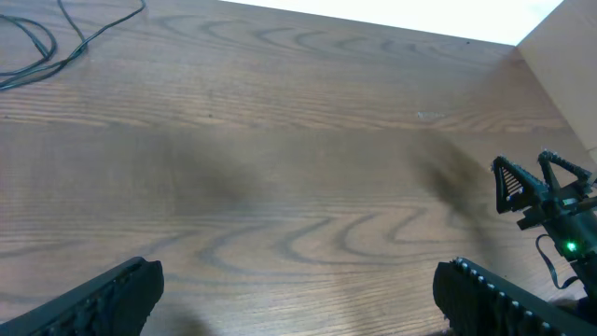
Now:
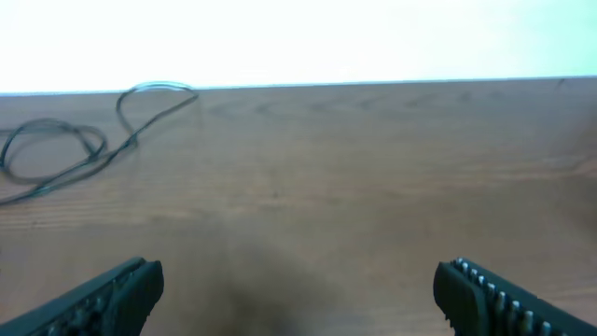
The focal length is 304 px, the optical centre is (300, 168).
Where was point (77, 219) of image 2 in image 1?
[45, 118]
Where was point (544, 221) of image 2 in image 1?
[392, 158]
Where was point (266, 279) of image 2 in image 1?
[197, 177]
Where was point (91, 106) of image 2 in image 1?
out of view
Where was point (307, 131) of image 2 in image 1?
[243, 59]
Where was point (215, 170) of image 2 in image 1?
[161, 87]
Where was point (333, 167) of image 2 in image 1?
[259, 97]
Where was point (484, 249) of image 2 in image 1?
[346, 172]
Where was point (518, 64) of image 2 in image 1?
[438, 20]
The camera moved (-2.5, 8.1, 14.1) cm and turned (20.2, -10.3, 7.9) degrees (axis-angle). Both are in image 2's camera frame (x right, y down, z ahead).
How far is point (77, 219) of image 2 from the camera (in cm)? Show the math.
Match in image 1: (45, 118)
Lens distortion: small
Corrected for the turn = (45, 118) rotated by (-20.2, 10.3, -7.9) degrees = (125, 255)
Disparity in x = 125 - 77 = 48 px
Pixels from centre = 125 - 300 = -175 px
Depth = (focal length × move right - pixels from centre × move ahead) / disparity = (304 × (-2.5) - (-175) × 14.1) / 48 = (-760 - (-2467.5)) / 48 = 1707.5 / 48 = 35.6 cm
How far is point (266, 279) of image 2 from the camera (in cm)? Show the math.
Match in image 1: (197, 177)
Lens distortion: small
Corrected for the turn = (197, 177) rotated by (-20.2, 10.3, -7.9) degrees = (259, 299)
Disparity in y = 299 - 279 = 20 px
Pixels from centre = 299 - 168 = 131 px
Depth = (focal length × move down - pixels from centre × move ahead) / disparity = (304 × 8.1 - 131 × 14.1) / 20 = (2462.4 - 1847.1) / 20 = 615.3 / 20 = 30.8 cm
